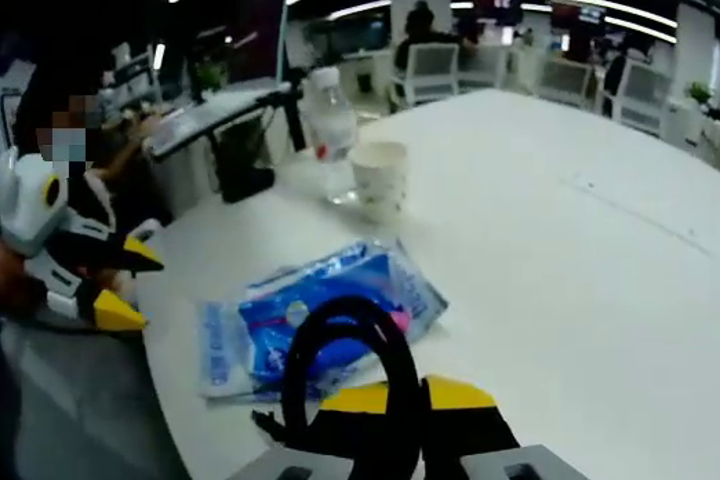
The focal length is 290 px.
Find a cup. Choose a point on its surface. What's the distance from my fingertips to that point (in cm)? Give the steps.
Where the fingertips would meet: pixel (422, 369), depth ≈ 12.8 cm
Cup: pixel (386, 202), depth ≈ 31.7 cm
Forward = object depth - fingertip depth = 31.7 - 12.8 = 18.9 cm
Right of the fingertips ≈ -2.4 cm
Down from the fingertips ≈ -10.8 cm
Straight-line distance = sqrt(forward^2 + right^2 + down^2) = sqrt(18.9^2 + (-2.4)^2 + (-10.8)^2) = 21.9 cm
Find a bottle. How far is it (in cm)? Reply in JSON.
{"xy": [334, 119], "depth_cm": 31.0}
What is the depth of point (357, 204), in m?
0.378
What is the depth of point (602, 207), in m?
0.337
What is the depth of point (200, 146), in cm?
124.4
